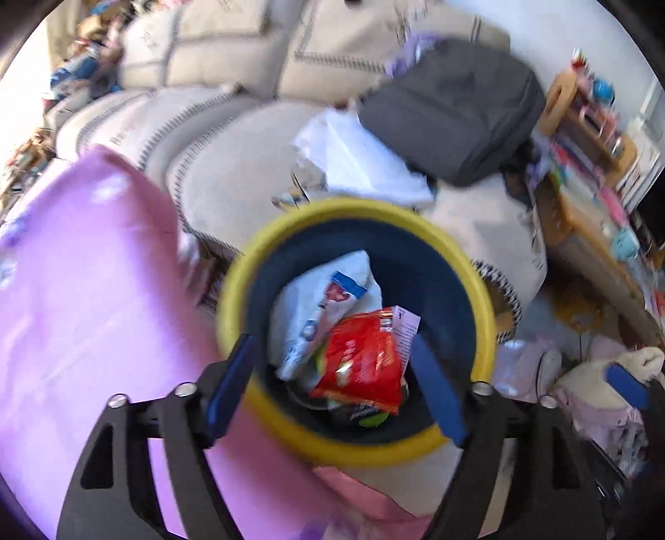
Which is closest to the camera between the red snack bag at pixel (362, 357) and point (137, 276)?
Point (137, 276)
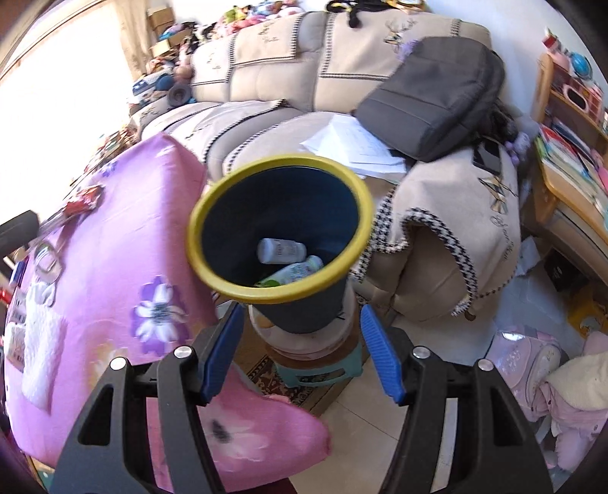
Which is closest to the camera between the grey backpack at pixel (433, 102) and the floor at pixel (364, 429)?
The grey backpack
